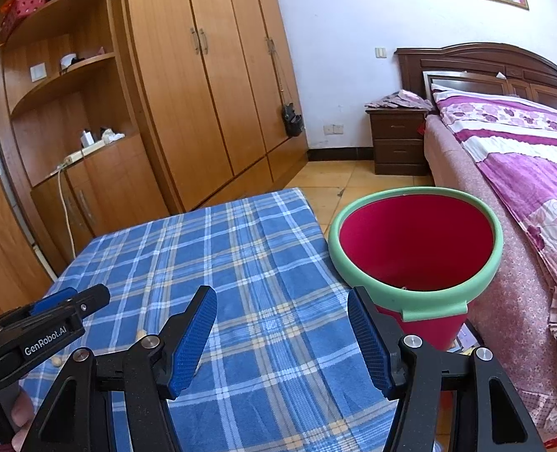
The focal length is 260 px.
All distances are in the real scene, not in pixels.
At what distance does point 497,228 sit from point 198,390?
39.1 cm

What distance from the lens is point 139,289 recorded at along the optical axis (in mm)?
362

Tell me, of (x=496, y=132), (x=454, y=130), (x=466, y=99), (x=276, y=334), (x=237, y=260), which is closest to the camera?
(x=276, y=334)

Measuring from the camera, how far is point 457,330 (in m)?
0.30

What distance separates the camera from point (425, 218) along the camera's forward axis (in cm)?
39.6

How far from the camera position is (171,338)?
8.0cm

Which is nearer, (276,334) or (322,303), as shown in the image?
(276,334)

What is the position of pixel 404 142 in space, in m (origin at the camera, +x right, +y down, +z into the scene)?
(0.910, -0.608, 1.631)

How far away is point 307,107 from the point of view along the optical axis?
2130 mm

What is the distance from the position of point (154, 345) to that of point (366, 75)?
2.25 m

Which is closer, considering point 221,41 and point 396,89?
point 221,41

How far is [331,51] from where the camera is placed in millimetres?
1753

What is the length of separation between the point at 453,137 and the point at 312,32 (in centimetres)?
150.2

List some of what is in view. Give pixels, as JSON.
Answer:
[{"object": "purple floral cover", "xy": [548, 171]}]

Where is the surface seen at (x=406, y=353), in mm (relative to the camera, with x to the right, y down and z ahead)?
(42, 42, 69)

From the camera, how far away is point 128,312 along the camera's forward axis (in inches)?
12.44

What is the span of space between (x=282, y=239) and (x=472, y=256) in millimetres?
308

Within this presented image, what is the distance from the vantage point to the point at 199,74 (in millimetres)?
1029
